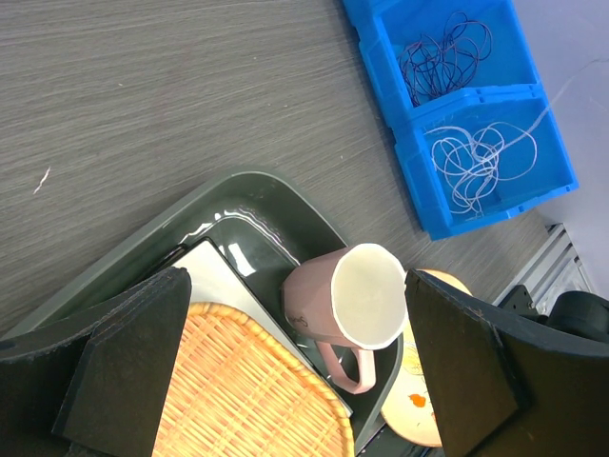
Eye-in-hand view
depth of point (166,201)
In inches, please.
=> 13.5 inches
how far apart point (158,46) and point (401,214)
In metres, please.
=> 0.342 metres
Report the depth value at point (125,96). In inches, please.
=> 13.5 inches
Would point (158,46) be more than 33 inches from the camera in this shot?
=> no
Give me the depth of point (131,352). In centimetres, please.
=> 9.9 centimetres
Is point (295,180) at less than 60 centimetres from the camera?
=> yes
